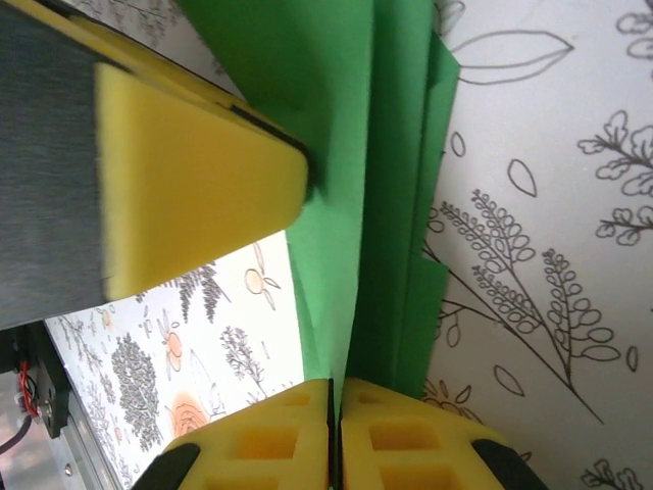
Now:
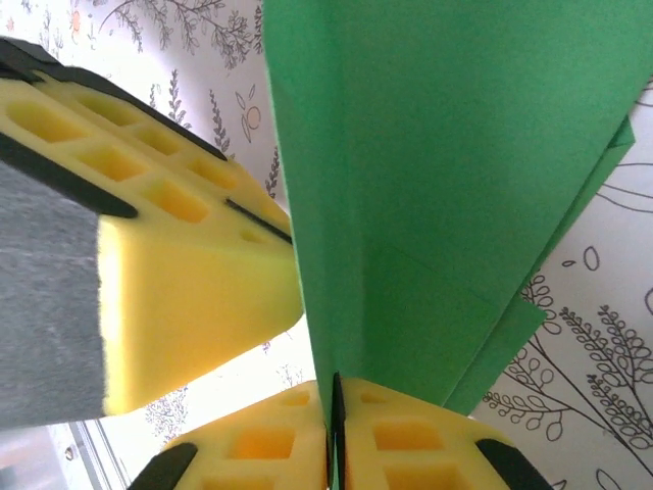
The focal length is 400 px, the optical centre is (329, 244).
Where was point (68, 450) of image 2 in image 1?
[68, 466]
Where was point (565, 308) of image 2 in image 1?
[444, 203]
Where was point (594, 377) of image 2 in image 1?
[478, 268]
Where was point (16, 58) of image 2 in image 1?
moved
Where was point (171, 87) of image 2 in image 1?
hidden
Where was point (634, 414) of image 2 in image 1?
[516, 298]
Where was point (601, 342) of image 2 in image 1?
[479, 229]
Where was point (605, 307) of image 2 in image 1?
[477, 191]
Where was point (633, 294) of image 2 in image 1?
[497, 171]
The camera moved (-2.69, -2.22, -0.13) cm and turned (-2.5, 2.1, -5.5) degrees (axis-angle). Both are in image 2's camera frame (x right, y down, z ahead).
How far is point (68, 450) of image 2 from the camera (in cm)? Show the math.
Same point in image 1: (68, 466)
Lens distortion: small
Without the rotation = (68, 466) rotated by (2.5, -2.1, 5.5) degrees = (33, 423)
Parallax in x = 33 − 68 = -35 px
Pixels from centre = 33 − 329 = -296 px
Depth = (focal length × move right − pixels from centre × move ahead) / parallax = (400 × (-2.69) − (-296) × (-0.13)) / (-35) = (-1076 − 38.48) / (-35) = -1114.48 / (-35) = 31.8 cm
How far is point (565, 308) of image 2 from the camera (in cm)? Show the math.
Same point in image 1: (444, 203)
Lens distortion: small
Without the rotation = (444, 203) rotated by (2.5, -2.1, 5.5) degrees = (433, 196)
Parallax in x = 433 − 565 = -132 px
Pixels from centre = 433 − 329 = 104 px
Depth = (focal length × move right − pixels from centre × move ahead) / parallax = (400 × (-2.69) − 104 × (-0.13)) / (-132) = (-1076 − (-13.52)) / (-132) = -1062.48 / (-132) = 8.0 cm
